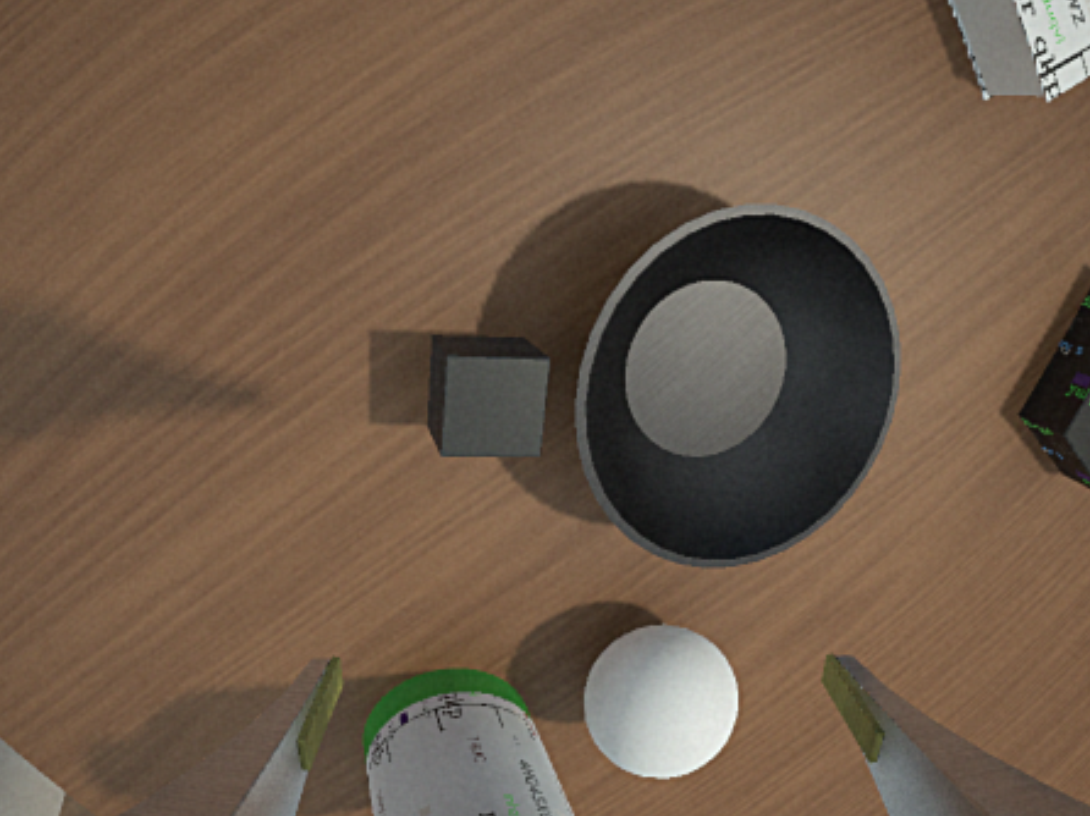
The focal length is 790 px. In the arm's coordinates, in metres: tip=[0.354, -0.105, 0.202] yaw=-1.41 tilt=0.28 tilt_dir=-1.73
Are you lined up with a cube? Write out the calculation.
Cube: at (487, 397)
Where the gripper would land: (464, 452)
Error right in the image: about 0.007 m
Error up in the image: about 0.016 m
Image right, in the arm's axes = (cos(yaw), sin(yaw)) = (cos(-1.41), sin(-1.41)) = (0.160, -0.987)
Image up, in the arm's axes = (-sin(yaw), cos(yaw)) = (0.987, 0.160)
Move = error right * image right + error up * image up = 0.007 * (0.160, -0.987) + 0.016 * (0.987, 0.160) = (0.017, -0.004) m
Goal = tip + move = (0.354, -0.105) + (0.017, -0.004) = (0.371, -0.109) m
Distance to move = sqrt(0.017^2 + (-0.004)^2) = 0.017 m
Lined up (within 0.02 m)? 0.017 < 0.02, so yes
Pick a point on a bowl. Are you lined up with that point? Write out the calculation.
Bowl: at (736, 387)
Where the gripper would land: (464, 452)
Error right in the image: about 0.100 m
Error up in the image: about 0.006 m
Image right, in the arm's axes = (cos(yaw), sin(yaw)) = (cos(-1.41), sin(-1.41)) = (0.160, -0.987)
Image up, in the arm's axes = (-sin(yaw), cos(yaw)) = (0.987, 0.160)
Move = error right * image right + error up * image up = 0.100 * (0.160, -0.987) + 0.006 * (0.987, 0.160) = (0.022, -0.098) m
Goal = tip + move = (0.354, -0.105) + (0.022, -0.098) = (0.376, -0.203) m
Distance to move = sqrt(0.022^2 + (-0.098)^2) = 0.100 m
Lined up (within 0.02 m)? 0.100 >= 0.02, so no
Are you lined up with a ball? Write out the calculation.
Ball: at (661, 702)
Where the gripper would land: (464, 452)
Error right in the image: about 0.059 m
Error up in the image: about -0.087 m
Image right, in the arm's axes = (cos(yaw), sin(yaw)) = (cos(-1.41), sin(-1.41)) = (0.160, -0.987)
Image up, in the arm's axes = (-sin(yaw), cos(yaw)) = (0.987, 0.160)
Move = error right * image right + error up * image up = 0.059 * (0.160, -0.987) + (-0.087) * (0.987, 0.160) = (-0.076, -0.072) m
Goal = tip + move = (0.354, -0.105) + (-0.076, -0.072) = (0.278, -0.177) m
Distance to move = sqrt((-0.076)^2 + (-0.072)^2) = 0.105 m
Lined up (within 0.02 m)? 0.105 >= 0.02, so no
